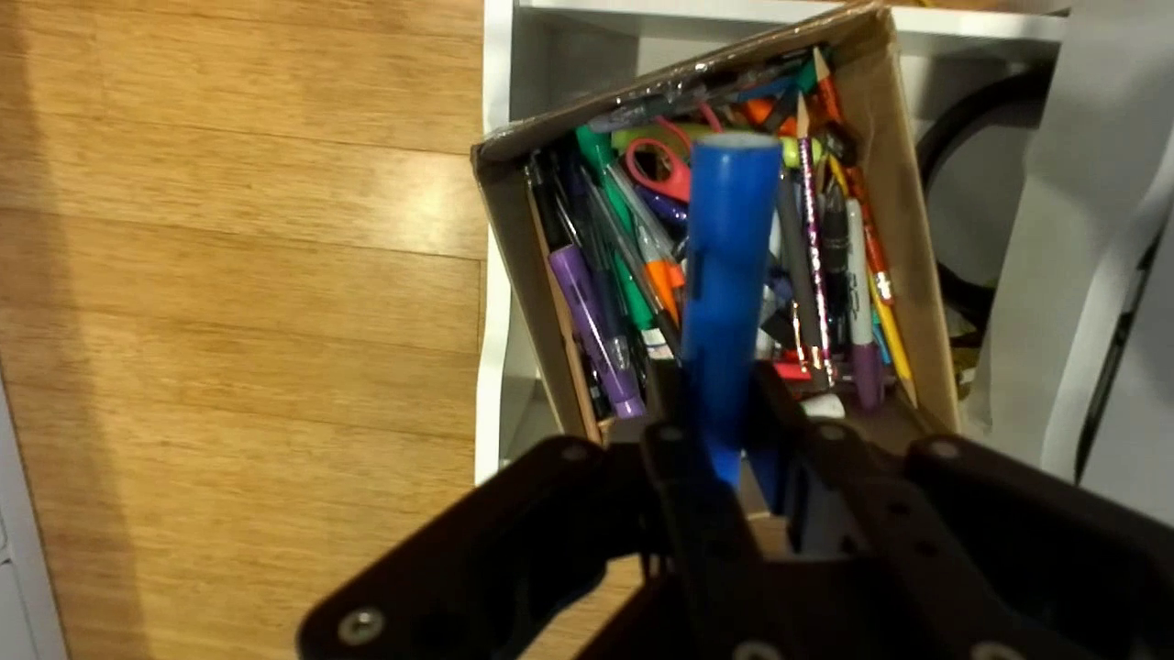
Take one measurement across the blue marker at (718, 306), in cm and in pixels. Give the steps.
True span ≈ 1.6 cm
Edges: (687, 303), (759, 312)
Apparent span = √((759 - 687)² + (312 - 303)²) = 73 px
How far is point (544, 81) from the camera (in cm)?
45.6
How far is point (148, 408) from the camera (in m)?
1.061
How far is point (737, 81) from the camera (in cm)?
34.7
